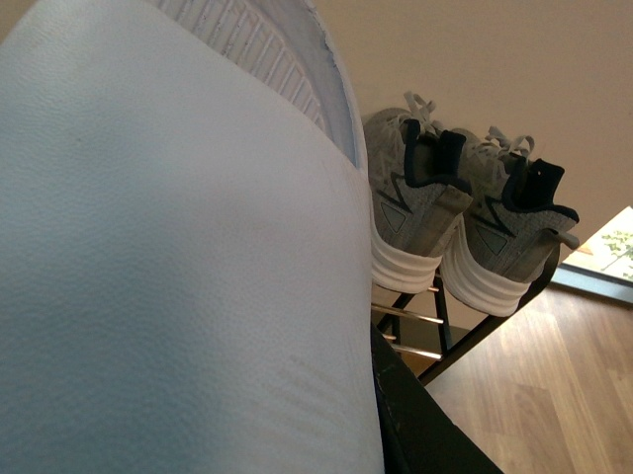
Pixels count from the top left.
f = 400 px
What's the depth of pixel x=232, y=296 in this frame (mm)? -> I'd estimate 68 mm.
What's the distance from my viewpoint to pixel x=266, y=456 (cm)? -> Around 5.7 cm.
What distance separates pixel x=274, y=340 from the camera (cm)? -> I'd say 6.8 cm.
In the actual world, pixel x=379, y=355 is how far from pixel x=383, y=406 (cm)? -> Looks like 1.1 cm.
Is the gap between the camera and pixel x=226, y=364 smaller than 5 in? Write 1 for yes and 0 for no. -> 1
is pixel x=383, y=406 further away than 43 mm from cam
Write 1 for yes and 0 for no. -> 1
